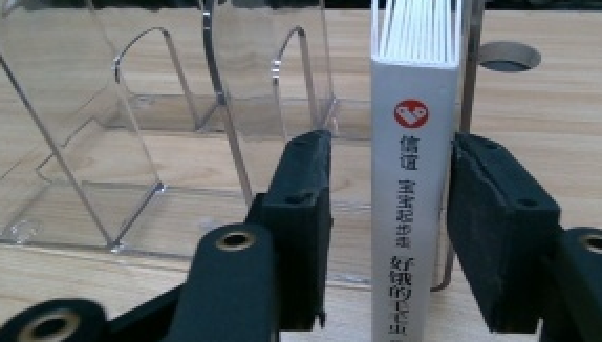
How far from the spot at pixel [261, 231] is the white book at [414, 219]?
Answer: About 33 millimetres
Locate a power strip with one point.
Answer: Not in view
What distance separates the spot at pixel [567, 137] from the camera?
Answer: About 249 millimetres
